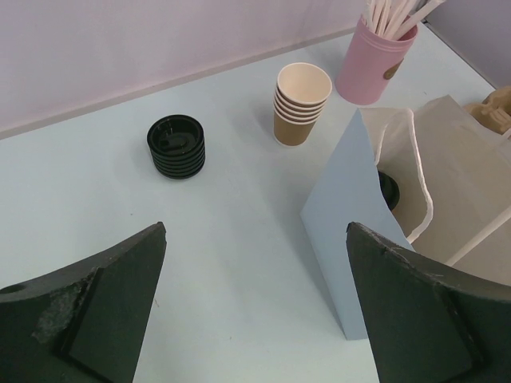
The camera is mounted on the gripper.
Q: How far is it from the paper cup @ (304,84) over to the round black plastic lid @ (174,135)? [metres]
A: 0.238 metres
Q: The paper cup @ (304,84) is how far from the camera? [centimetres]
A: 53.3 centimetres
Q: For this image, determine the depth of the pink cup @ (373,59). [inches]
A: 22.5 inches
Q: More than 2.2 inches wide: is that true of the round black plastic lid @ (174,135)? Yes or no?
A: yes
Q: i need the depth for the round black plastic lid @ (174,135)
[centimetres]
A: 52.1 centimetres
